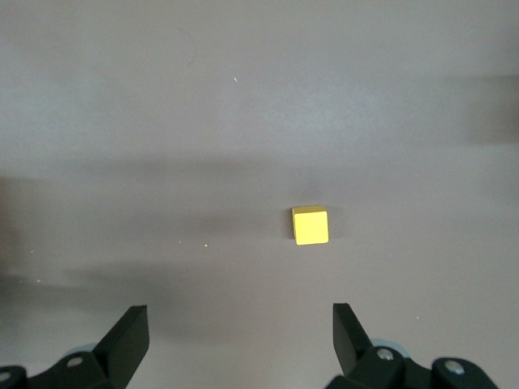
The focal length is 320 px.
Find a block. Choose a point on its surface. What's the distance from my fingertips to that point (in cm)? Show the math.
Where the fingertips would meet: pixel (240, 309), depth: about 16.4 cm
Block: pixel (310, 226), depth: about 47.5 cm
Ahead = object depth - fingertip depth = 47.5 - 16.4 = 31.1 cm
Right of the fingertips: about 8.4 cm
Down from the fingertips: about -1.3 cm
Total distance = sqrt(ahead^2 + right^2 + down^2) = sqrt(31.1^2 + 8.4^2 + (-1.3)^2) = 32.2 cm
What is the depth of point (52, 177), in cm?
52.2
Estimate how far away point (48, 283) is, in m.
0.56
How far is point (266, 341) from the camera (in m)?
0.56
